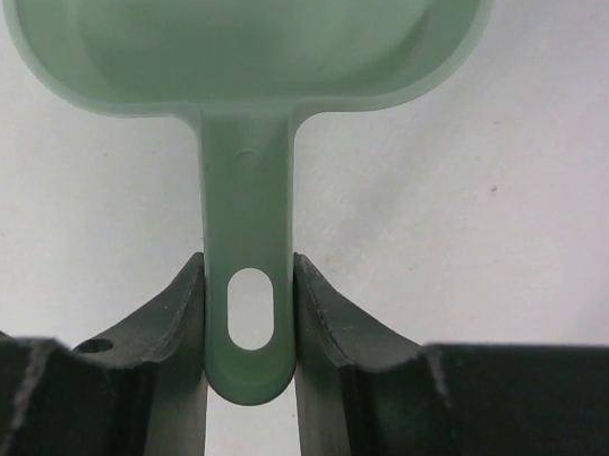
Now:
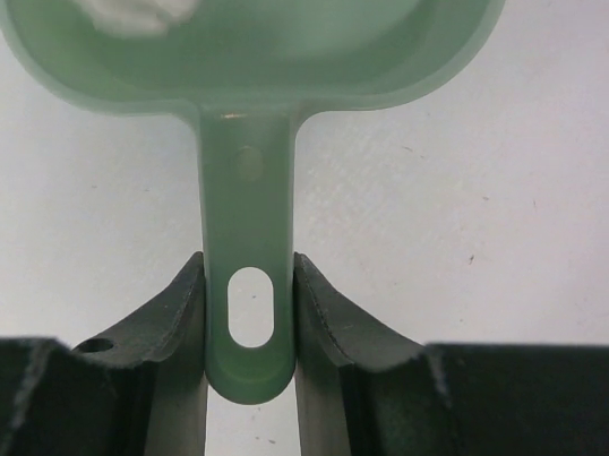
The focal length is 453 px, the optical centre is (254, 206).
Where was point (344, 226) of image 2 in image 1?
[352, 169]
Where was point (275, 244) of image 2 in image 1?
moved
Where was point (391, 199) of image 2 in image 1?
[396, 135]
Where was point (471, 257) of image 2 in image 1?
[494, 189]
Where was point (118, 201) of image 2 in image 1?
[127, 167]
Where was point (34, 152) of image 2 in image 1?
[49, 127]
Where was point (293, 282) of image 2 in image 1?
on the gripper
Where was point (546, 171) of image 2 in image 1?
[559, 86]
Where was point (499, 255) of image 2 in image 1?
[525, 183]
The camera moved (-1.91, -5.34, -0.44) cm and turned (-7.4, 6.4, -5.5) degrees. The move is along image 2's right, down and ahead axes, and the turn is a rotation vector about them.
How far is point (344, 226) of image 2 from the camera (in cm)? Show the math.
In image 1: (352, 169)
Lens distortion: small
With the camera's turn undone = (352, 169) rotated by (7.4, -6.4, 5.5) degrees = (307, 118)
Shift in y = 118 - 226 = -108 px
Pixels from centre = 118 - 206 = -88 px
Depth = (focal length · move down - pixels from centre · move ahead) / shift = (453 · (-5.34) - (-88) · (-0.44)) / (-108) = (-2419.02 - 38.72) / (-108) = -2457.74 / (-108) = 22.8 cm
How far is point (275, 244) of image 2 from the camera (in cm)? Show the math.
In image 1: it moved, so can't triangulate
Depth by eye ≈ 12.7 cm
